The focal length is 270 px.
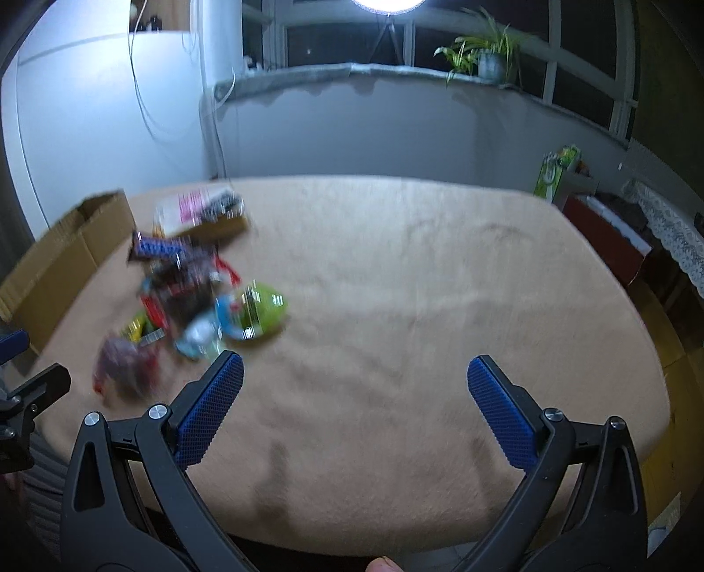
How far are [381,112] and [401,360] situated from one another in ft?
2.383

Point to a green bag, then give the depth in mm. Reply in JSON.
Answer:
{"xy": [556, 169], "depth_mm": 631}

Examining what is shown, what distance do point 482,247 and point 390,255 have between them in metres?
0.105

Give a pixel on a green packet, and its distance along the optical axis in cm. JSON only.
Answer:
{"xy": [261, 310], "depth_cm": 18.0}

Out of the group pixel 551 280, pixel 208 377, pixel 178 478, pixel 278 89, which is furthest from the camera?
pixel 278 89

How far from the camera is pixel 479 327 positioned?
0.620 ft

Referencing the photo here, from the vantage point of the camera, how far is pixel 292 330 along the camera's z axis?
0.188m

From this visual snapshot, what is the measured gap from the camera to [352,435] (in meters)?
0.133

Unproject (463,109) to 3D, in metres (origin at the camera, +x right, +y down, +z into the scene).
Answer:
(0.322, -0.496, 0.632)

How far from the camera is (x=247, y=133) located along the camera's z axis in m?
0.717

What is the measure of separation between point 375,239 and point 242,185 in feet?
0.835

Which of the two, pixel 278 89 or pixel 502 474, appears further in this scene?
pixel 278 89

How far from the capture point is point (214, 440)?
0.124m

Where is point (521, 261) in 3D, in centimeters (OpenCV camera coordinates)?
(18.0, -1.9, 25.1)

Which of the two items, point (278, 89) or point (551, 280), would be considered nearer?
point (551, 280)

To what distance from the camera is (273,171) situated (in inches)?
31.70

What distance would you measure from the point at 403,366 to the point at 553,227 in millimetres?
310

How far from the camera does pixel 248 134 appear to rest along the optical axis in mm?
722

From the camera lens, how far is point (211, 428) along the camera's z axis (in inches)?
2.90

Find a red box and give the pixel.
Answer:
(606, 237)
